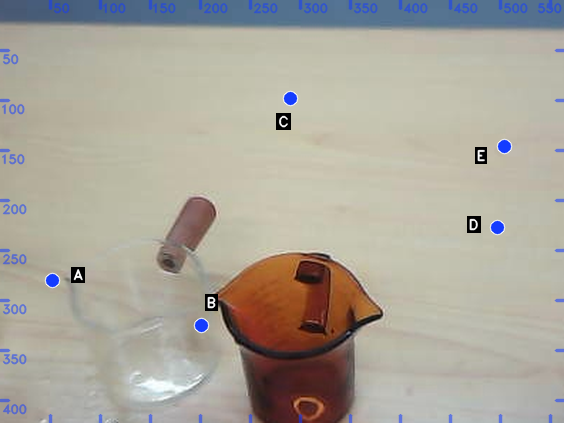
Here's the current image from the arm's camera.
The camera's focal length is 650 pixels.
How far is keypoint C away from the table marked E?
17.1cm

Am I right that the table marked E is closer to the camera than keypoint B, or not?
no

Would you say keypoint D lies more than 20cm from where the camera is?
yes

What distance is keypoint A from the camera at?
38.3cm

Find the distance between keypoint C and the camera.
52.1cm

